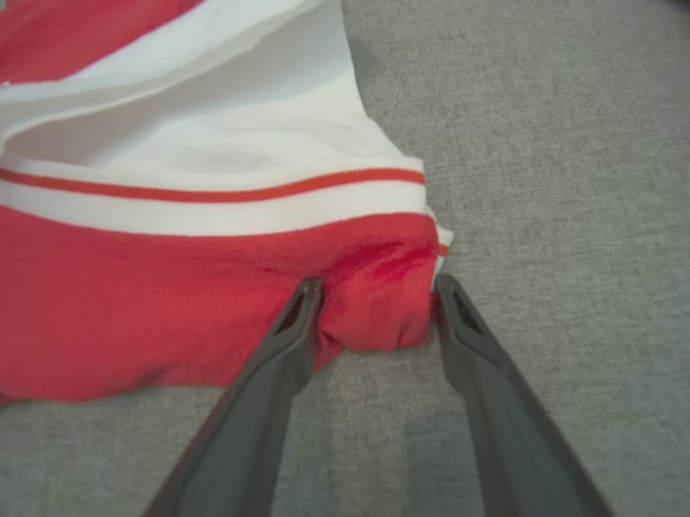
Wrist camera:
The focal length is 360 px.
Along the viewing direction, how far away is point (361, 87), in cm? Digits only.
13.6
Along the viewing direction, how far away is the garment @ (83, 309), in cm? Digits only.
11.1
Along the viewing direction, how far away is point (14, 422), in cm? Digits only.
10.8
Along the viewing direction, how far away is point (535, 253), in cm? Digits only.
10.2
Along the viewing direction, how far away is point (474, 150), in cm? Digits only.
11.7
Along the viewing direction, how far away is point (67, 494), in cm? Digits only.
9.9
